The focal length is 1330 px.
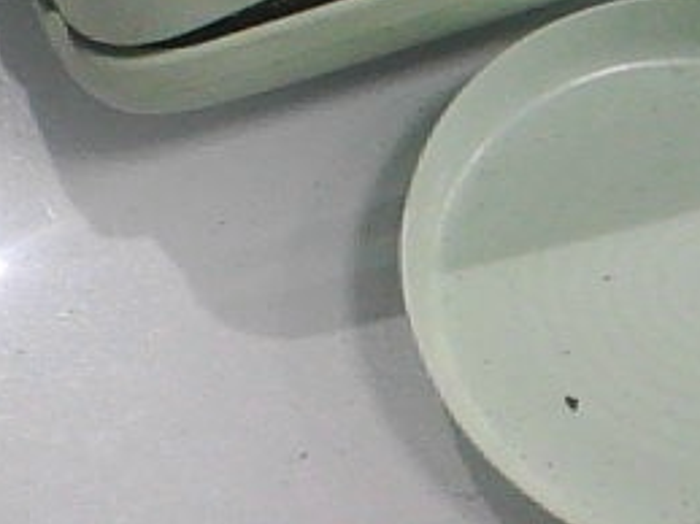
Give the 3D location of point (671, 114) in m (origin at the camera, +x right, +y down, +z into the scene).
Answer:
(0.099, -0.045, 0.413)

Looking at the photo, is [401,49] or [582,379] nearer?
[582,379]

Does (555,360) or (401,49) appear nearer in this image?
(555,360)

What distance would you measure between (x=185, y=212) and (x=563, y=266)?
0.114 m

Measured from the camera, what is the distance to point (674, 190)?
0.401 meters

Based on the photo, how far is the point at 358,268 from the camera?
0.396 meters

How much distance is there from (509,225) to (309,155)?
0.217ft

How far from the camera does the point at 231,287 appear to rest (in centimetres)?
39.3

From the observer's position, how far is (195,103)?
1.253ft

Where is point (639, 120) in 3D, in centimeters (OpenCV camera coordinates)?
(8.9, -4.3, 41.2)

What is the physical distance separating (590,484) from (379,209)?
0.106 meters

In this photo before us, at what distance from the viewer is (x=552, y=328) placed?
380 millimetres

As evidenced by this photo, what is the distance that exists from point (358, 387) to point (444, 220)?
2.25 inches

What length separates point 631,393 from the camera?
0.371 m

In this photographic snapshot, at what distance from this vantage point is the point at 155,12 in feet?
1.107

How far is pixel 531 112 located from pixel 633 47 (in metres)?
0.039

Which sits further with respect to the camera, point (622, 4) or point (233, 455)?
point (622, 4)

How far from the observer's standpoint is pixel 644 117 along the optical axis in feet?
1.353

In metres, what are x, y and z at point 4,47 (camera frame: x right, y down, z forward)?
(-0.110, -0.068, 0.431)

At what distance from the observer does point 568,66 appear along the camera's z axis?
413 millimetres

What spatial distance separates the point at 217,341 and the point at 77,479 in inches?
2.19
